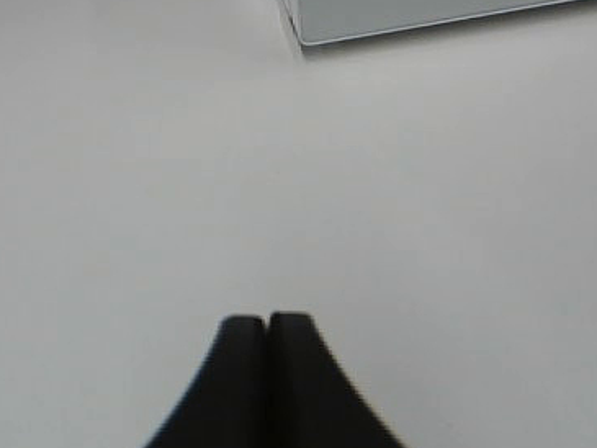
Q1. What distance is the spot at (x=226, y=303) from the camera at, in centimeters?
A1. approx. 40.9 centimeters

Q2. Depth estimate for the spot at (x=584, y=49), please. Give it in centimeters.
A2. approx. 49.7 centimeters

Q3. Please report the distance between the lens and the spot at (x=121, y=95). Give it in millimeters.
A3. approx. 507 millimeters

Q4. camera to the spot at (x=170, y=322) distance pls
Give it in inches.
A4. approx. 15.9 inches

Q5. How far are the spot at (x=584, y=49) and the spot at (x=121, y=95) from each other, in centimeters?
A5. approx. 28.8 centimeters

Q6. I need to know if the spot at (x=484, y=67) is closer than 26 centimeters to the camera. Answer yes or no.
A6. no

